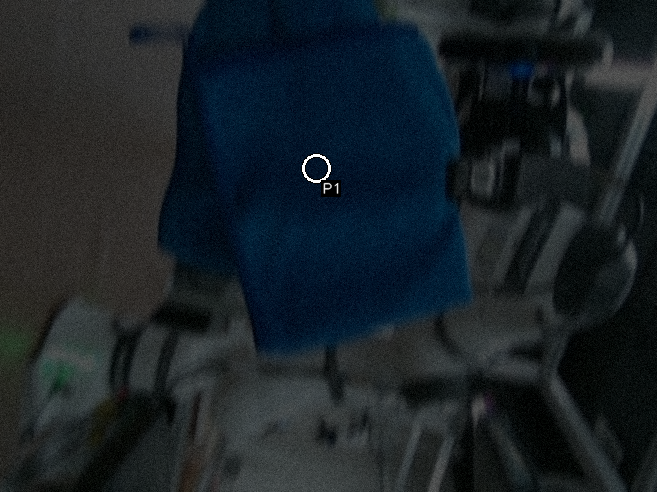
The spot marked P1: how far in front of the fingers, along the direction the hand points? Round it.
roughly 0.10m
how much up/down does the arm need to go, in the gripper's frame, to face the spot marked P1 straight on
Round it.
0.08m up
